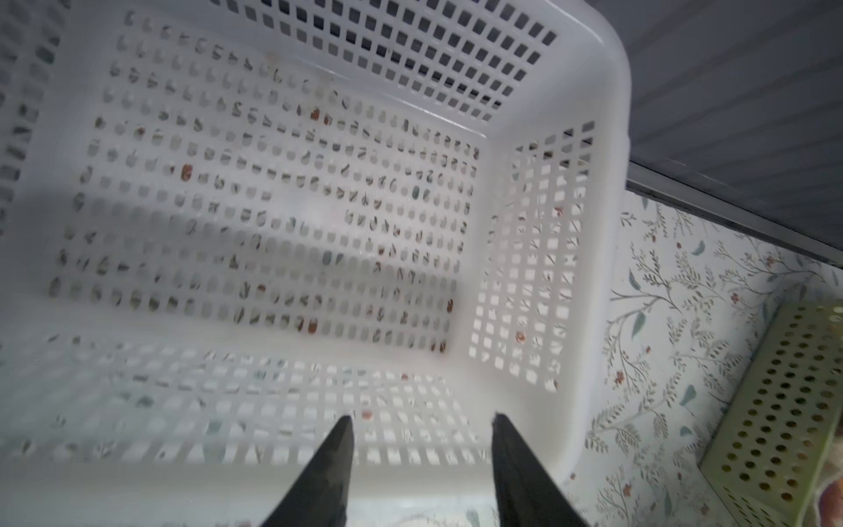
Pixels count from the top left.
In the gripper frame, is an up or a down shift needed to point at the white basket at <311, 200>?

Up.

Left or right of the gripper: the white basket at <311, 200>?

Left.

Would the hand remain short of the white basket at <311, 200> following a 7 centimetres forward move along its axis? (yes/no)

Yes.

